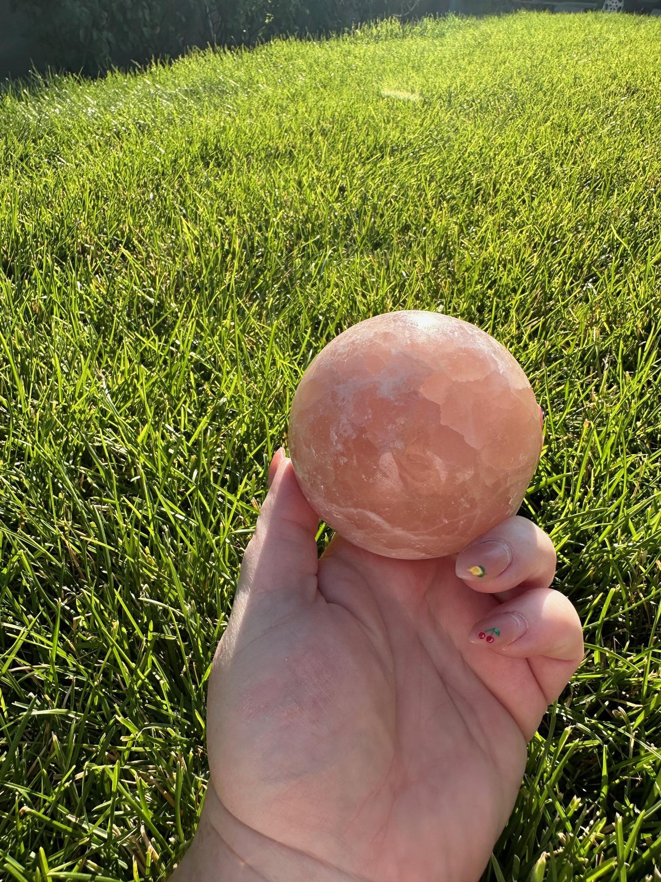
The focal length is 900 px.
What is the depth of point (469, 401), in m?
0.247
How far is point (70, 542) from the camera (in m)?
0.313
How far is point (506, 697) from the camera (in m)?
0.259
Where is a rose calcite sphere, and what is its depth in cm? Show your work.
Location: (414, 434)
Endpoints: (289, 448), (540, 420)
Size in pixels = √((540 − 289)² + (448 − 420)²) = 253 px
Actual size ≈ 7.0 cm
Depth = focal length × actual size ÷ size in pixels = 900 × 7.0 ÷ 253 = 24.9 cm
